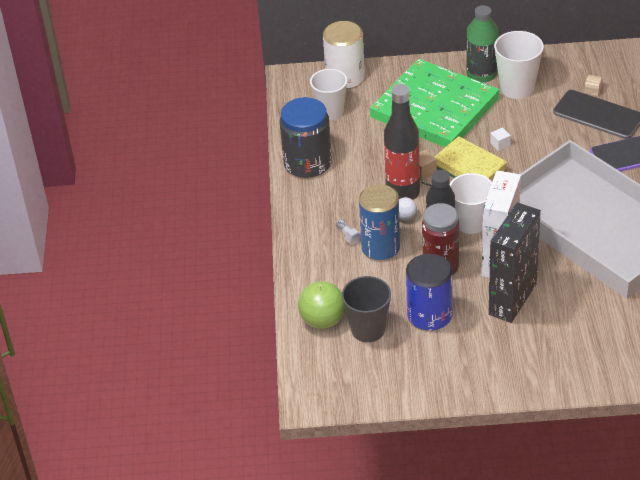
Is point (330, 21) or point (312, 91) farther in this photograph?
point (330, 21)

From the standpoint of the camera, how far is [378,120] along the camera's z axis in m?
2.993

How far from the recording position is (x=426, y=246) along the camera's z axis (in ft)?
8.723

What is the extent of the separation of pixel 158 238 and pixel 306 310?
1.483m

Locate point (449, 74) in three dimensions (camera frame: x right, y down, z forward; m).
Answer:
(0.242, -0.310, 3.038)

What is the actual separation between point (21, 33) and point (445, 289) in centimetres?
165.6

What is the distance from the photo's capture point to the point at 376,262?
2.738 meters

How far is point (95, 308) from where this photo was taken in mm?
3872

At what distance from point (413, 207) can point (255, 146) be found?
59.74 inches

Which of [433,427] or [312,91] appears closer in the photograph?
[433,427]

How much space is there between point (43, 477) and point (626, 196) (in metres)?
1.464

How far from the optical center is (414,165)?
2.785 metres

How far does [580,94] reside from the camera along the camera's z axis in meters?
3.001

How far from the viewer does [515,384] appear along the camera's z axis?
253.4 centimetres

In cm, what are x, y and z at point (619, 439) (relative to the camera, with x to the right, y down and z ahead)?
(64.8, 43.2, 351.3)

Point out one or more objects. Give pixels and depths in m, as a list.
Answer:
- can [379,222]: 2.670 m

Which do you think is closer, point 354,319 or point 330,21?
point 354,319

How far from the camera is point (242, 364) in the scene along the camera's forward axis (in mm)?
3723
